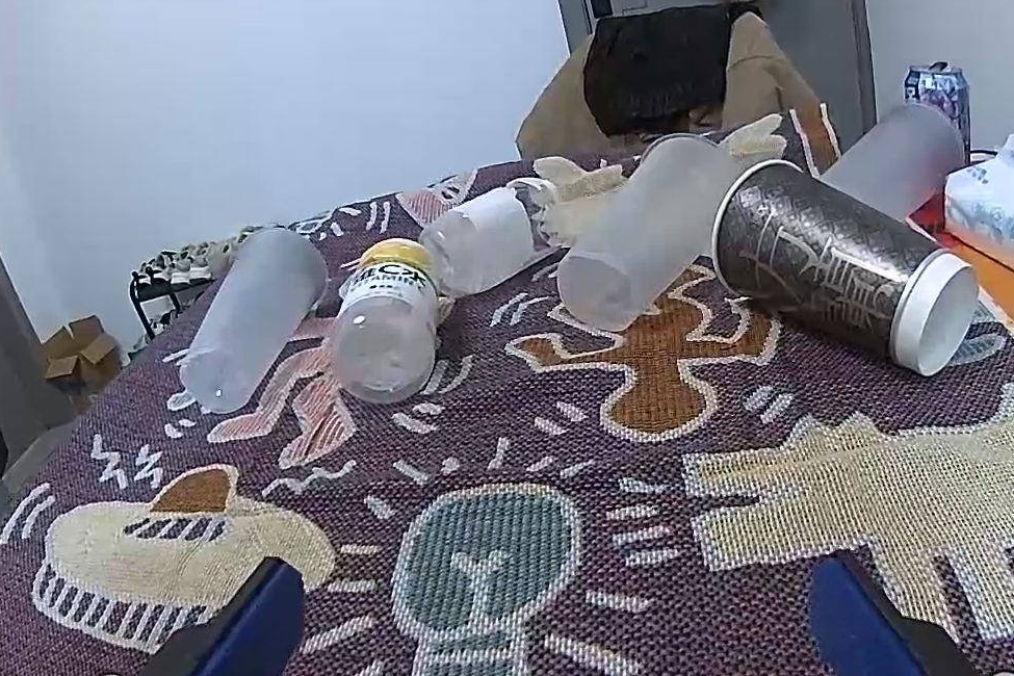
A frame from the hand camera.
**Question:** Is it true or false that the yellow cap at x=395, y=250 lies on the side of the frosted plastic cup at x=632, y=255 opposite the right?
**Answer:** true

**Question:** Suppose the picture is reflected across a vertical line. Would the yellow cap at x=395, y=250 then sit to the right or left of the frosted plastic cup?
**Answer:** right

